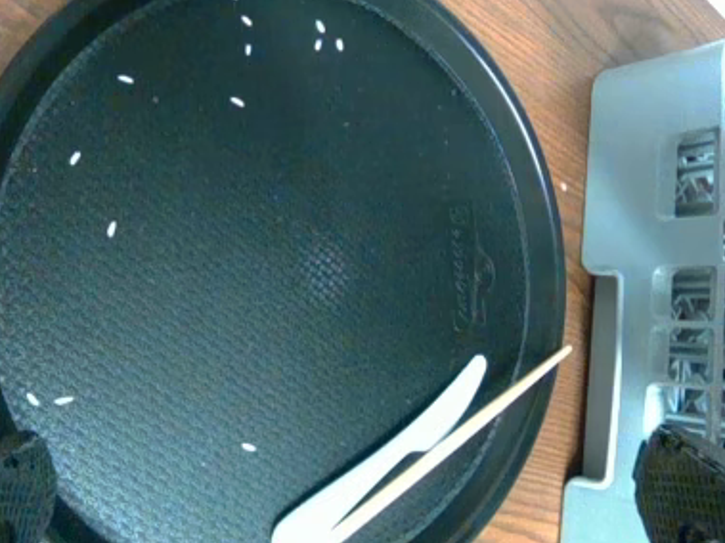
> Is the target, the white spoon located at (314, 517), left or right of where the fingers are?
Left, no doubt.
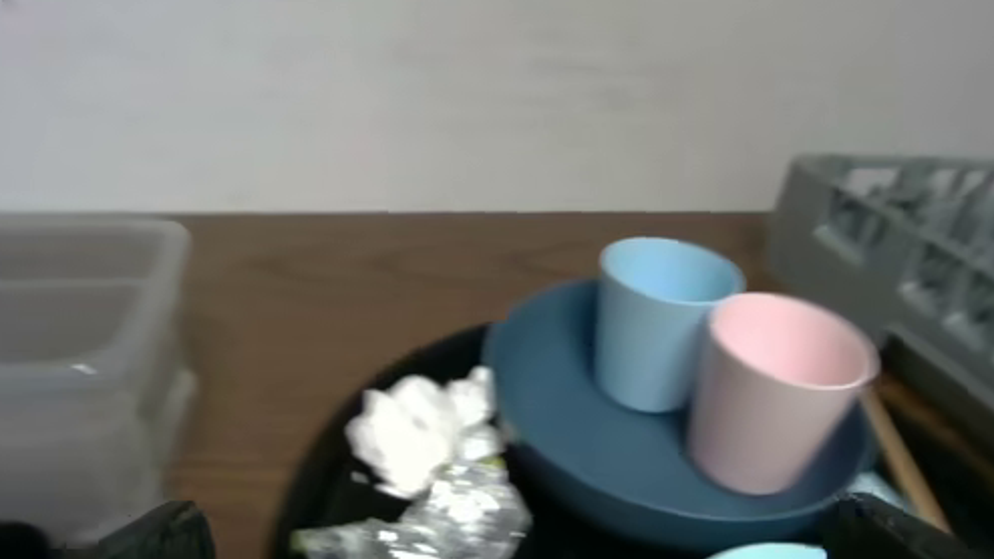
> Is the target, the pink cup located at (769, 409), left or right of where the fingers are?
Right, no doubt.
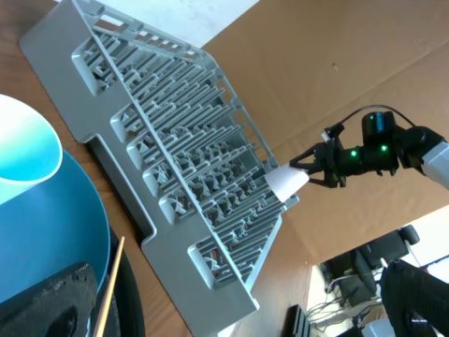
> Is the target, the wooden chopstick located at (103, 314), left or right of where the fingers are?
Left, no doubt.
